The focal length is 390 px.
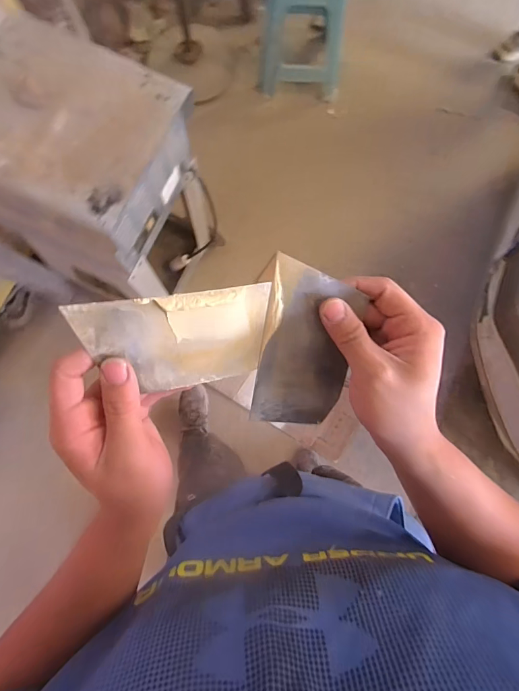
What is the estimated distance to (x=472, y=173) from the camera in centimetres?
189.5

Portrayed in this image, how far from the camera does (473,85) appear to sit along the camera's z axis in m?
1.95

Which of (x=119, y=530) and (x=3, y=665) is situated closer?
(x=119, y=530)

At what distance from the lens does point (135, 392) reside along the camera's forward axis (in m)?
0.26

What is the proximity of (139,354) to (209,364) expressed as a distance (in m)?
0.05

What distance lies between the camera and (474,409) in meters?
1.65

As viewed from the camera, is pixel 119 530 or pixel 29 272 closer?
pixel 119 530

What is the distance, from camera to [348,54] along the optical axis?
5.582 feet

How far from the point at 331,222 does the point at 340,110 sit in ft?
1.80

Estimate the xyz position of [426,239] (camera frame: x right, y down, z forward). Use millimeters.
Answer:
(876, -555, 2029)

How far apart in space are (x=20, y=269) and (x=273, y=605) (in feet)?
5.60

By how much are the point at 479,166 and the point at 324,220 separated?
0.79m

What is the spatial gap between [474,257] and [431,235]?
0.25 meters

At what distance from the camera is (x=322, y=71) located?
1.74 metres

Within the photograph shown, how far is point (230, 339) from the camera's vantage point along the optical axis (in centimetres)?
28.7

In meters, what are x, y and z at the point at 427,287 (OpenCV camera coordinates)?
(0.856, -0.297, 1.974)

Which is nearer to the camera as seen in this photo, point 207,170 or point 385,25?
point 385,25

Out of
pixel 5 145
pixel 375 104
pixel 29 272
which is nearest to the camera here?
pixel 5 145

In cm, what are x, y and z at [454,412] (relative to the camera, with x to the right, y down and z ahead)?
(87.3, 30.0, 173.4)

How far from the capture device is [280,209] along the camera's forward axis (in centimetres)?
220.4

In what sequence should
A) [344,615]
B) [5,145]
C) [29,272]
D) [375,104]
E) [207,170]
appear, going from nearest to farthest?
1. [344,615]
2. [5,145]
3. [29,272]
4. [375,104]
5. [207,170]

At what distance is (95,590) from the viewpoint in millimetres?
314

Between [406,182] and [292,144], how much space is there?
611 mm
